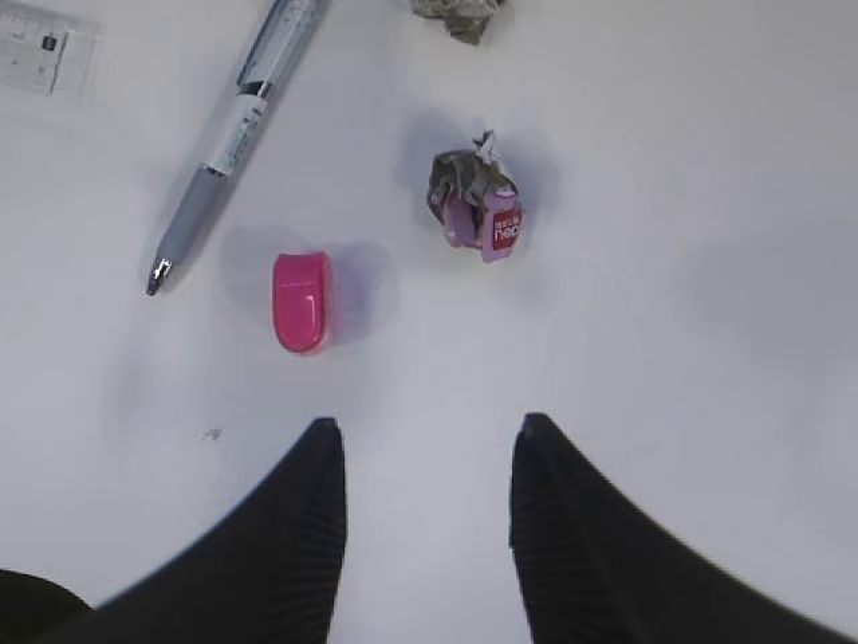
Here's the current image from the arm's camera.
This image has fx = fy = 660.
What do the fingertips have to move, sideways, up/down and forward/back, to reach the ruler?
left by 6.0 in, up by 2.3 in, forward by 7.4 in

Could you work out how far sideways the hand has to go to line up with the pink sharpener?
left by 1.7 in

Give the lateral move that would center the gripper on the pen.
left by 2.1 in

